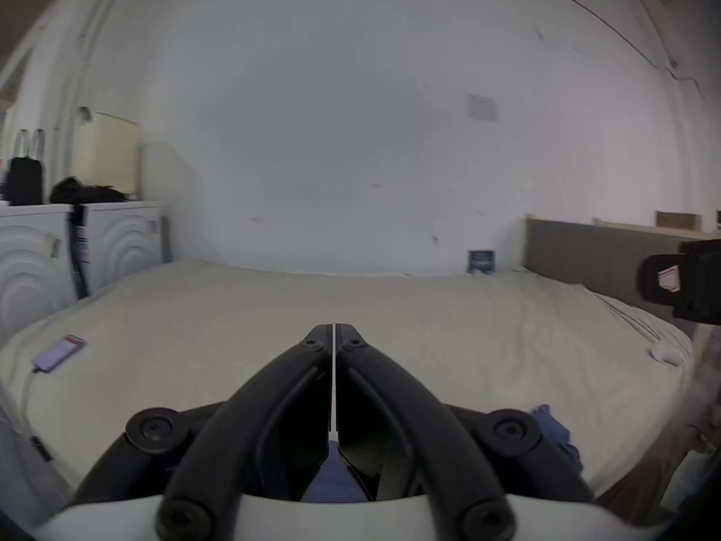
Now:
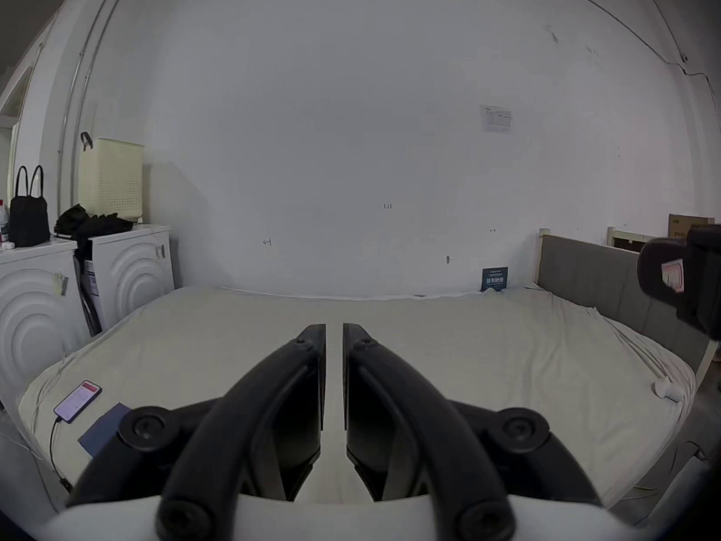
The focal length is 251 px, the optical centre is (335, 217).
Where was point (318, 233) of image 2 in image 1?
[308, 211]
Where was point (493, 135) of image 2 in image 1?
[479, 123]
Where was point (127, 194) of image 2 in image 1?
[121, 170]
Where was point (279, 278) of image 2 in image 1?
[268, 255]
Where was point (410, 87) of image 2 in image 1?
[400, 76]
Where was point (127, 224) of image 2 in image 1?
[121, 196]
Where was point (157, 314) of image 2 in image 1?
[145, 282]
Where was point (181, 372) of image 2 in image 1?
[166, 329]
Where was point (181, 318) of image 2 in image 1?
[169, 285]
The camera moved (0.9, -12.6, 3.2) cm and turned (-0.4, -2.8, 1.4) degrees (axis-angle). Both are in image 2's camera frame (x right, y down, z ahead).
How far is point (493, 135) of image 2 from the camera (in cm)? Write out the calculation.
In image 1: (479, 123)
Lens distortion: too large to triangulate
Depth ≈ 119.8 cm
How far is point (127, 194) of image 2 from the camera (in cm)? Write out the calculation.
In image 1: (121, 170)
Lens distortion: too large to triangulate
Depth ≈ 114.3 cm
